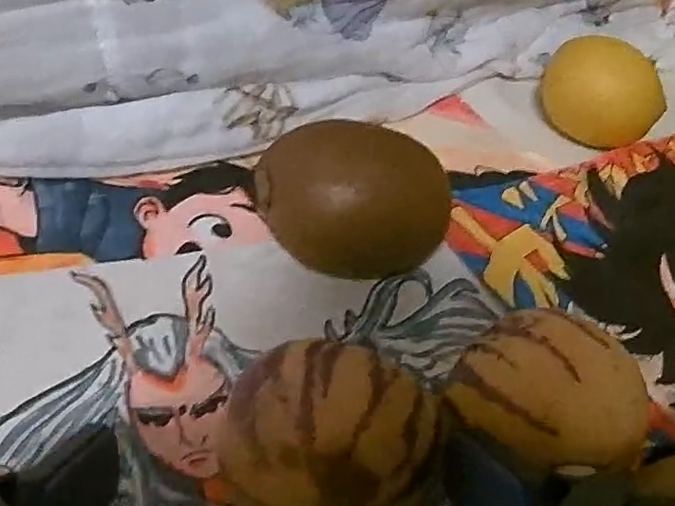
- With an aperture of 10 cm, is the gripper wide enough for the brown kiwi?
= yep
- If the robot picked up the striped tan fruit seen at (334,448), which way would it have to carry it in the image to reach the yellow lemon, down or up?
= up
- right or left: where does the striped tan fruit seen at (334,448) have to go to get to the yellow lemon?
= right
